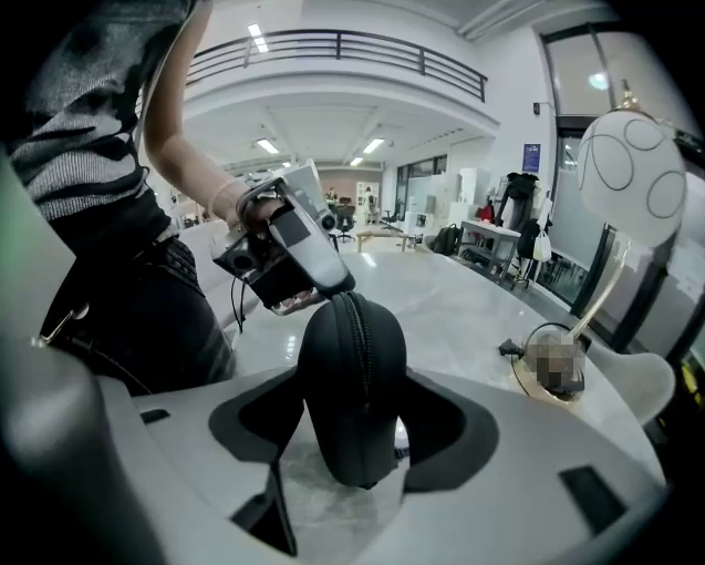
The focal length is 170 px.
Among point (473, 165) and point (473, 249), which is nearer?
point (473, 249)

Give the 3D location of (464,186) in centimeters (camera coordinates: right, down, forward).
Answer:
(196.9, -170.7, 240.9)

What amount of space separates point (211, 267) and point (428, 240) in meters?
2.608

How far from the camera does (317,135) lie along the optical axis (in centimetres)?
306.4

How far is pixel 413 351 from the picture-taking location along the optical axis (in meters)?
0.233

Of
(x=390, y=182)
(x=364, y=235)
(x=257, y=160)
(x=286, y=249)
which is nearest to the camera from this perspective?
(x=286, y=249)

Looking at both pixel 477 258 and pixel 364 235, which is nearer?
pixel 364 235

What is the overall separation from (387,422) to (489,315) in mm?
349

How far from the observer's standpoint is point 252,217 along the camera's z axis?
14.1 cm

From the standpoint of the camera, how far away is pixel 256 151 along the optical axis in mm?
3211

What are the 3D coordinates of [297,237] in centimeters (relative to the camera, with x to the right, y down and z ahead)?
(-3.8, -3.1, 11.0)

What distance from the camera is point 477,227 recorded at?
5.610 feet

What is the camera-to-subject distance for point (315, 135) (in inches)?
120.67

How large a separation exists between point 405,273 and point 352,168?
517.2 cm

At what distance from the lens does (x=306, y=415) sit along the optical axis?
0.152 meters

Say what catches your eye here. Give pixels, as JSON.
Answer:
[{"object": "glasses case", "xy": [354, 376]}]

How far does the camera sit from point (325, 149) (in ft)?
12.541

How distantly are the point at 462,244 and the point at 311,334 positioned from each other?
255.6cm
